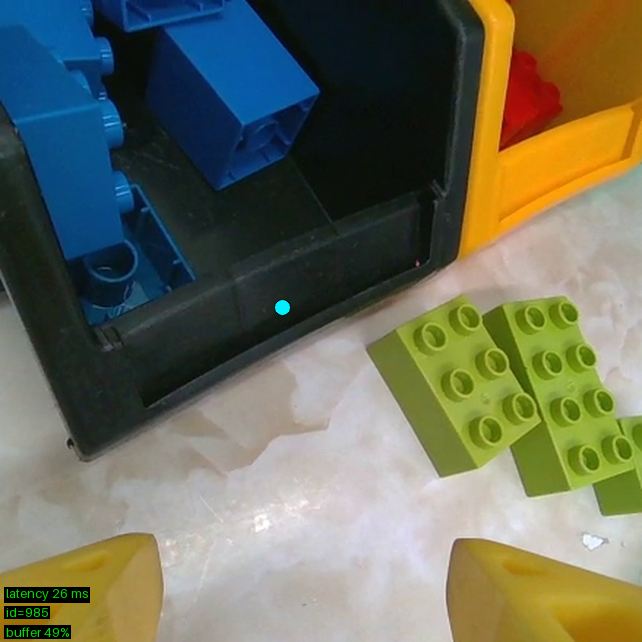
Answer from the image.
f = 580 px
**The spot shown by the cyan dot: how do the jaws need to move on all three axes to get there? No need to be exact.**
To get to the spot shown by the cyan dot: 1 cm left, 2 cm up and 6 cm forward.

